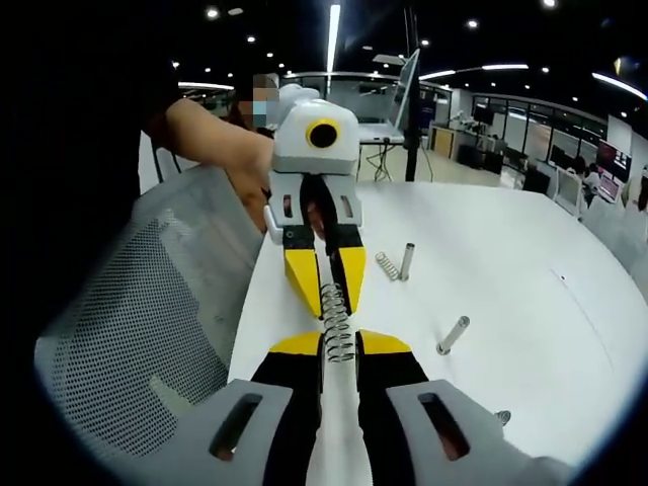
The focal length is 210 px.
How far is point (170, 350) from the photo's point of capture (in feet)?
0.490

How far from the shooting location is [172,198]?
0.222 metres

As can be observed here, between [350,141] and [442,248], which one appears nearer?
[350,141]

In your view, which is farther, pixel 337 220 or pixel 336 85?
pixel 336 85

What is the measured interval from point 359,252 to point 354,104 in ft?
19.009

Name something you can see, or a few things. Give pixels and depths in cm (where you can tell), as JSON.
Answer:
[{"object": "loose spring", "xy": [386, 265], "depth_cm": 30.7}, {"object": "mesh chair", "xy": [132, 304]}]

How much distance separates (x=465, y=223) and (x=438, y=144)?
16.698 feet

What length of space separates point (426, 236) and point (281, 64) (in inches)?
245.97

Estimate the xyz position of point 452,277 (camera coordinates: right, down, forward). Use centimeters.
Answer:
(18.1, 5.9, 28.5)

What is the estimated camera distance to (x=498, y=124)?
367.6 centimetres

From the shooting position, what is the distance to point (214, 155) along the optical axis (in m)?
0.254

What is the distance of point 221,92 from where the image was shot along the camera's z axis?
4137 mm

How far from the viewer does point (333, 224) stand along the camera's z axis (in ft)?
0.579

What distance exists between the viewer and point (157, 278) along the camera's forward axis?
0.173 m

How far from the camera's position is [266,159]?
230 mm

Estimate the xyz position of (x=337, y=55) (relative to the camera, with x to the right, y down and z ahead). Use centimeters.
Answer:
(13.3, -458.4, 388.8)

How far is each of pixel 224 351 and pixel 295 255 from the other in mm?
180

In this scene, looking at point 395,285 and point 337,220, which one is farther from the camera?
point 395,285
